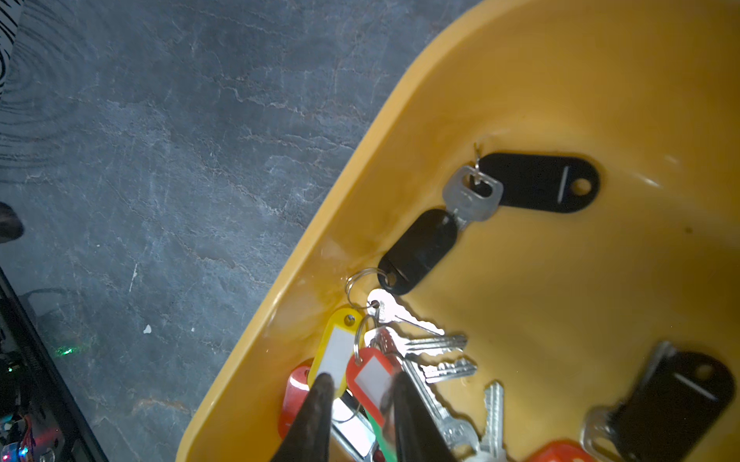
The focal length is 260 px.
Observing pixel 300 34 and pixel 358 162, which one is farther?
pixel 300 34

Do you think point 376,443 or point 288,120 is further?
point 288,120

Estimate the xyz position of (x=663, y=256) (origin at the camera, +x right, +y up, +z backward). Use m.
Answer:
(0.114, -0.009, -0.105)

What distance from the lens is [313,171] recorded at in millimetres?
160

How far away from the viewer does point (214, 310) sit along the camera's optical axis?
0.189m

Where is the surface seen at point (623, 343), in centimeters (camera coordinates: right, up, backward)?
(10.3, -4.2, -10.9)

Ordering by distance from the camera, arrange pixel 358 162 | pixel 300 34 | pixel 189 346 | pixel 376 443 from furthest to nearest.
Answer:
pixel 189 346
pixel 300 34
pixel 376 443
pixel 358 162

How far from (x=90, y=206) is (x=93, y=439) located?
0.686ft

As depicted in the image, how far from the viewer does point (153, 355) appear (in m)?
0.214

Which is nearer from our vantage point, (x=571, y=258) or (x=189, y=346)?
(x=571, y=258)

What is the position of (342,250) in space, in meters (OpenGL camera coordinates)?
(-0.012, -0.007, -0.108)

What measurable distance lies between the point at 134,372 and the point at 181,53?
252mm

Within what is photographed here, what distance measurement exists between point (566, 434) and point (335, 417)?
4.27 inches

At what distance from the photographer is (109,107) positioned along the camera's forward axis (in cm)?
23.2

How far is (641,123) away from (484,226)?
64mm

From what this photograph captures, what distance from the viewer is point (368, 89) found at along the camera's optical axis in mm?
148

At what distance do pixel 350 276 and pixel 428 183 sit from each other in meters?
0.059

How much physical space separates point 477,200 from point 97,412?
377mm

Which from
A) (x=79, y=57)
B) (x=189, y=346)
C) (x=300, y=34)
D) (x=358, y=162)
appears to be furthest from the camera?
(x=79, y=57)

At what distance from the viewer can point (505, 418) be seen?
0.123m

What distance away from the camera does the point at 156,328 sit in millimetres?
212

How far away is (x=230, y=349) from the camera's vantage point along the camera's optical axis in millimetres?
185

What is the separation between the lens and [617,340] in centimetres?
11.0
